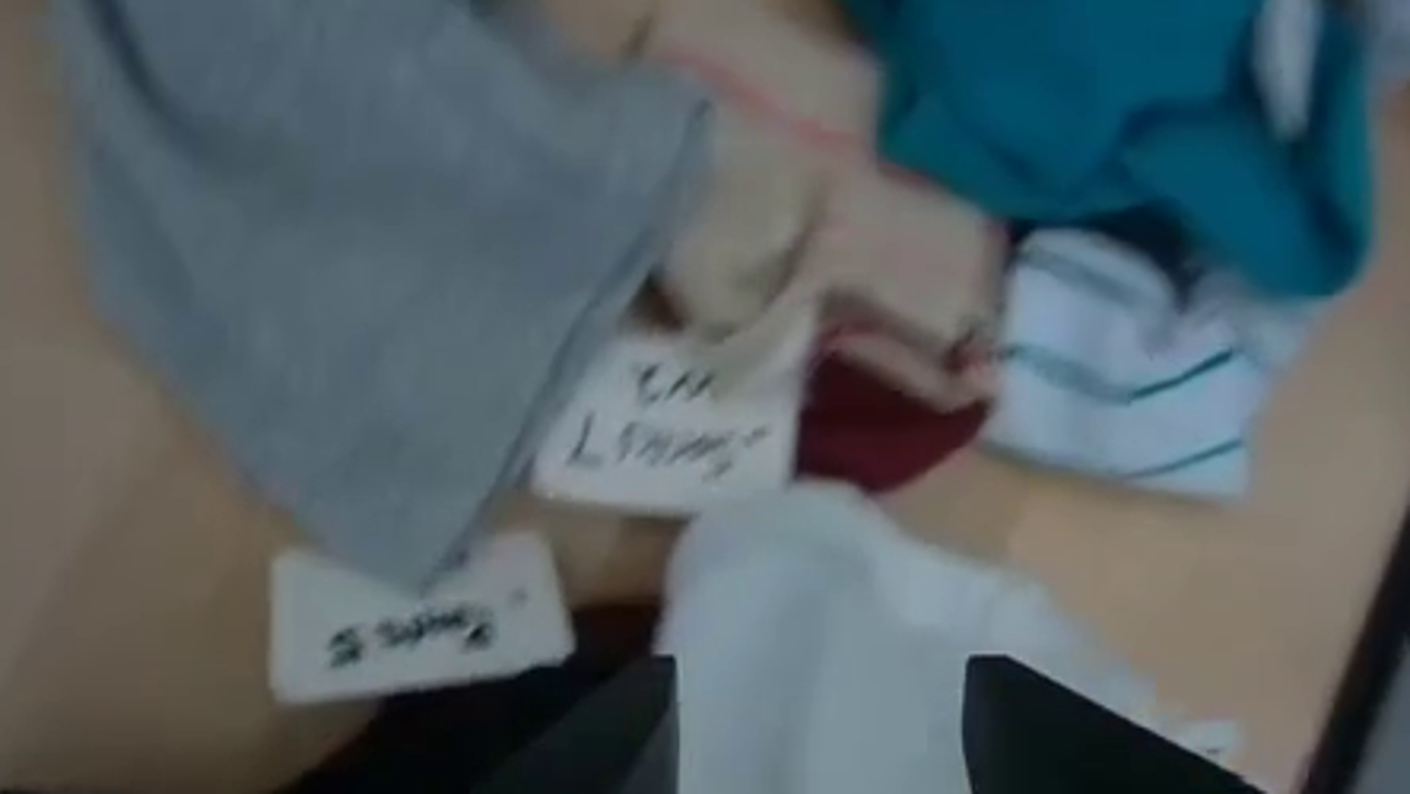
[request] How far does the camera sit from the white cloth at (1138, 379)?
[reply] ~24.3 centimeters
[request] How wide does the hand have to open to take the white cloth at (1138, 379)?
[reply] ~4.9 centimeters
